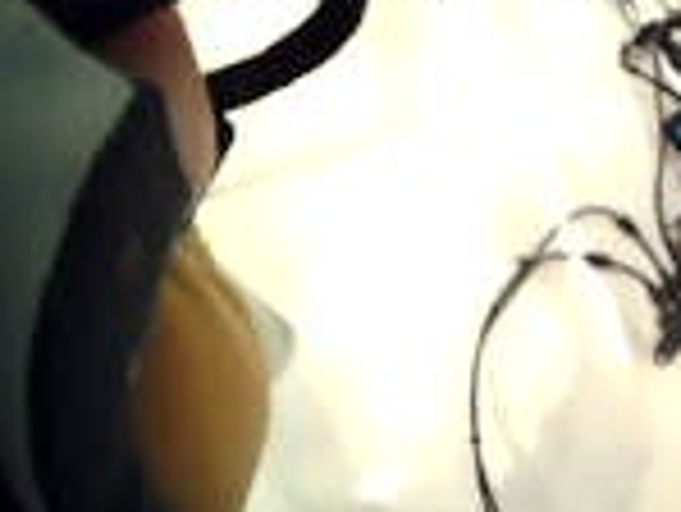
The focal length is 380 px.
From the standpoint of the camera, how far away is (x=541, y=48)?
0.30 meters

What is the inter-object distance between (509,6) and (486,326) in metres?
0.33

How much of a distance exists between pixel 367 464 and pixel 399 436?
0.178ft

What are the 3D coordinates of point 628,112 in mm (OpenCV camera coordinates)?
(277, -137, 270)

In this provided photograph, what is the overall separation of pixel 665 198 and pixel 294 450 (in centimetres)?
46.0

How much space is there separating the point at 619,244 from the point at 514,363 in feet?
0.49

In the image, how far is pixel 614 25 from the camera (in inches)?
10.61

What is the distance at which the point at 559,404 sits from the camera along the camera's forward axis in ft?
0.95

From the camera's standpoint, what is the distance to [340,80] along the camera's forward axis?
36.9 cm

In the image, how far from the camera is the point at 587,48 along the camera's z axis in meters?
0.28

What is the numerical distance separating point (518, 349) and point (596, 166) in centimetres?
18.9

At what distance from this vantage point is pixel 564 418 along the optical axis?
0.29 m

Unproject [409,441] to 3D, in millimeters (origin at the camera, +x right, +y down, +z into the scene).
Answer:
(46, 176, 336)

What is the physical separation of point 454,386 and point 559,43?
0.36 metres

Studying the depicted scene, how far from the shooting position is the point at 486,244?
31.7cm

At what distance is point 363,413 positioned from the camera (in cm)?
35.1

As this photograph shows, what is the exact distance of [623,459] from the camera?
0.27 m

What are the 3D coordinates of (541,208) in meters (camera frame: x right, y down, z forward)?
(0.178, -0.040, 0.301)
